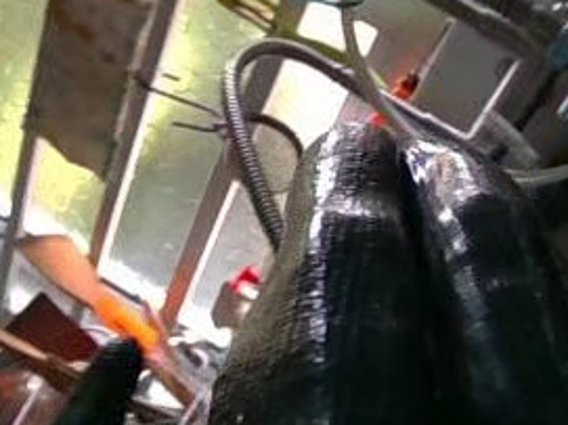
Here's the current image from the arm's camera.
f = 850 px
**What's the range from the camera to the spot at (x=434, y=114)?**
about 643 mm

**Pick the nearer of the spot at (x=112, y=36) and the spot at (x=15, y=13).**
the spot at (x=112, y=36)

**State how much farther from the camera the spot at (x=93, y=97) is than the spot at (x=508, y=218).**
about 740 mm

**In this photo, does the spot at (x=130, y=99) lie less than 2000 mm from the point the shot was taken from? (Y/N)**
Y

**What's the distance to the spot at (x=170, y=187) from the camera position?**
about 895 mm

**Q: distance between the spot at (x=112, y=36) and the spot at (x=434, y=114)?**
about 311 mm

